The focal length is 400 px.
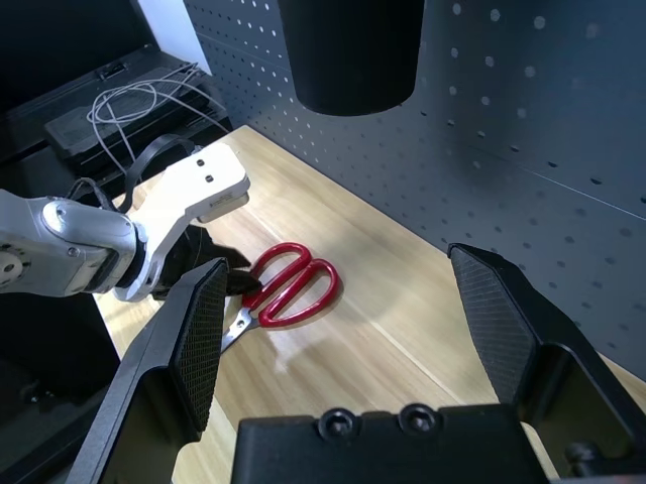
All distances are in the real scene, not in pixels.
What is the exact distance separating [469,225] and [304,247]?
0.161 meters

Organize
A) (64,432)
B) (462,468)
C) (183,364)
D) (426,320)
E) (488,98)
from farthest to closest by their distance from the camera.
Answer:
(64,432), (426,320), (488,98), (183,364), (462,468)

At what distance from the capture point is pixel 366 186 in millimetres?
417

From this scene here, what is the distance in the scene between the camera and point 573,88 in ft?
0.612

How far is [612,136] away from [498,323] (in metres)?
0.149

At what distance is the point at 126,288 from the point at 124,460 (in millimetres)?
241

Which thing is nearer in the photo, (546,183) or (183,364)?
(183,364)

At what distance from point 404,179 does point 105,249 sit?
24.5 cm

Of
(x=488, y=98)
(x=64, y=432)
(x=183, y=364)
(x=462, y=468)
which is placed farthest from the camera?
(x=64, y=432)

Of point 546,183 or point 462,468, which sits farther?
point 546,183

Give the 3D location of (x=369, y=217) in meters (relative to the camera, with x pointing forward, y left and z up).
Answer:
(0.427, -0.056, 0.027)

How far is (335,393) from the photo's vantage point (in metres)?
0.312

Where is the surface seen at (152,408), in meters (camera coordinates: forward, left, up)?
(0.087, 0.037, -0.037)

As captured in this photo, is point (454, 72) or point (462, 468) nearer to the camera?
point (462, 468)

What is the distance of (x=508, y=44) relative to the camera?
200mm

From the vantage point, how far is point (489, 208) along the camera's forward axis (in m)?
0.287

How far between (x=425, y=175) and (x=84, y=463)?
303 millimetres

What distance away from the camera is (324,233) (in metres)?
0.427

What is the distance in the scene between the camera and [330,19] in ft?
0.516

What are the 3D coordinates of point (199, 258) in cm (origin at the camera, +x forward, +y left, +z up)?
(31.9, 9.5, -1.3)

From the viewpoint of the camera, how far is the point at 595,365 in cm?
7.2

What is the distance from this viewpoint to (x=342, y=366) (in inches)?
12.81

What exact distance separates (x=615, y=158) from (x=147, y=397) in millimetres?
224
